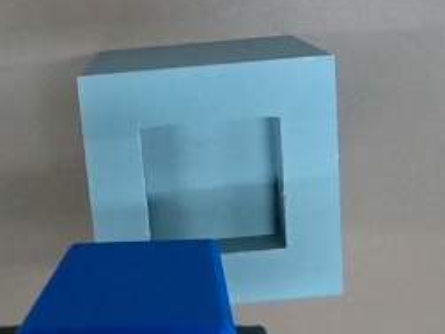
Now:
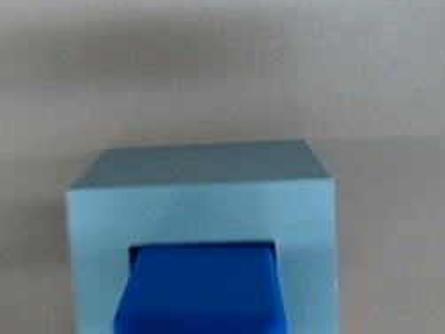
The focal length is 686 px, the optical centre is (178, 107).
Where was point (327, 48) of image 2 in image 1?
out of view
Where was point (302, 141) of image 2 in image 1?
[301, 36]
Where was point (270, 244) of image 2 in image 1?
[280, 125]
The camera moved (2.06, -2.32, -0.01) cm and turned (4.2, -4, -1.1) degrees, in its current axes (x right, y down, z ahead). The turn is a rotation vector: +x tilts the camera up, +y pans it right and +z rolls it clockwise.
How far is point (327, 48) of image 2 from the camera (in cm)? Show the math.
Same point in image 1: out of view, so can't triangulate
Depth: about 30.9 cm
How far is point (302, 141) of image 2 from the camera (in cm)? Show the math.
Same point in image 1: (301, 36)
Lens distortion: small
Without the rotation = (301, 36) rotated by (-4.2, 4, 1.1) degrees = (351, 89)
Parallax in y = 89 - 141 = -52 px
Pixels from centre = 89 - 107 = -18 px
Depth = (focal length * move down - pixels from centre * move ahead) / parallax = (686 * (-2.32) - (-18) * (-0.01)) / (-52) = (-1591.52 - 0.18) / (-52) = -1591.7 / (-52) = 30.6 cm
